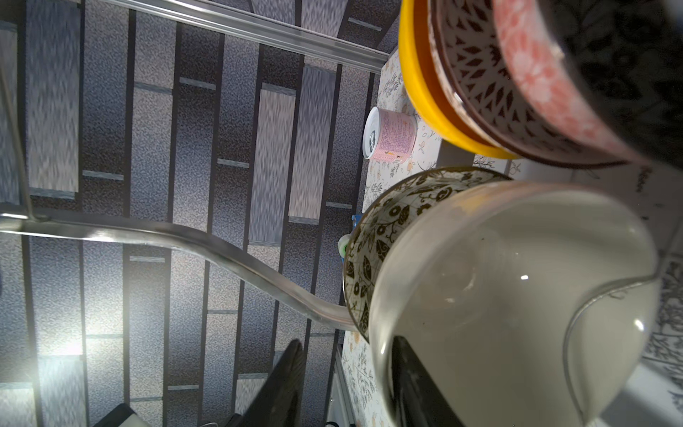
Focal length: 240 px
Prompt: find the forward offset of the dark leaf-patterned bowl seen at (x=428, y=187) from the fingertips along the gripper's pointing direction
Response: 5.9 cm

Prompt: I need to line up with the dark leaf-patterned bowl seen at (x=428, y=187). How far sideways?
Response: 4.4 cm right

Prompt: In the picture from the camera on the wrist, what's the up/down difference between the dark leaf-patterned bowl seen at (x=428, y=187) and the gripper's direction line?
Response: 4.3 cm up

